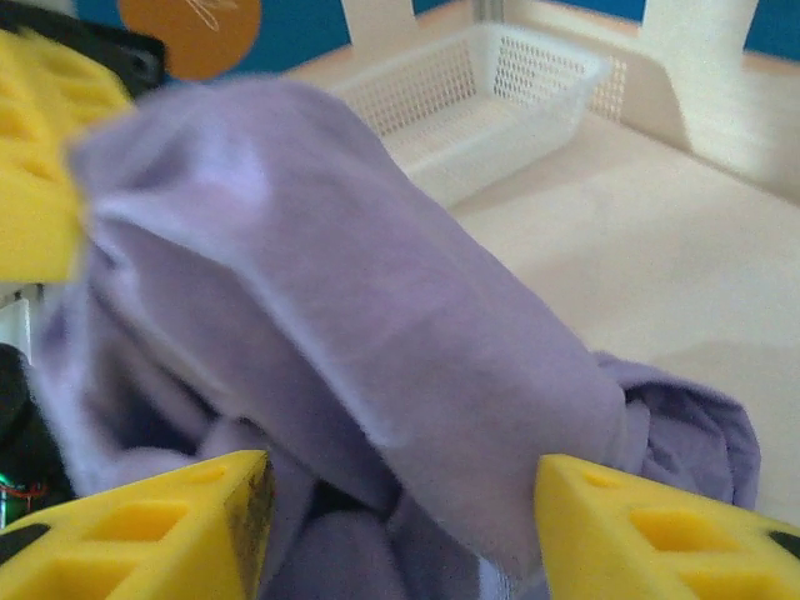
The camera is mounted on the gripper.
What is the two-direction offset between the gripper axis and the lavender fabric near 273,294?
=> Centering the claw on the lavender fabric means moving it 0.9 inches left and 1.4 inches up.
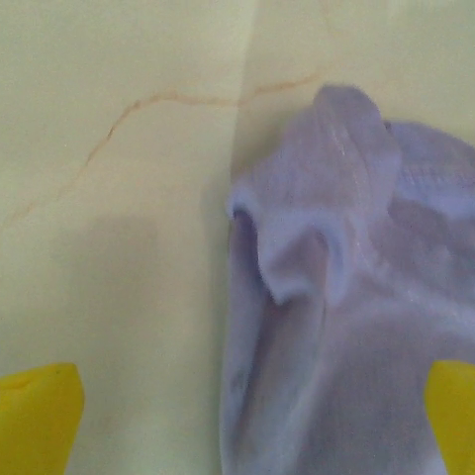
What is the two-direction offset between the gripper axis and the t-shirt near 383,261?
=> Centering the claw on the t-shirt near 383,261 means moving it 1.8 inches right and 0.3 inches up.
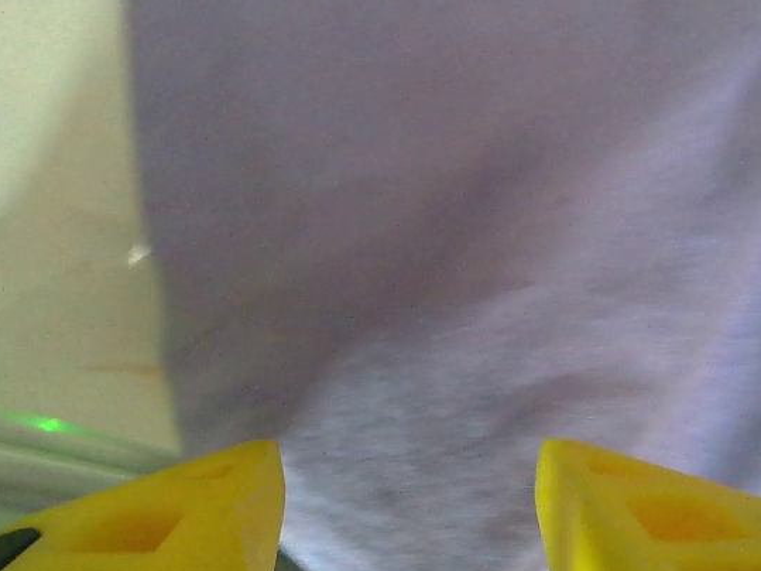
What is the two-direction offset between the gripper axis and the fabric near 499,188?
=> Centering the claw on the fabric near 499,188 means moving it 0.7 inches right and 1.5 inches up.
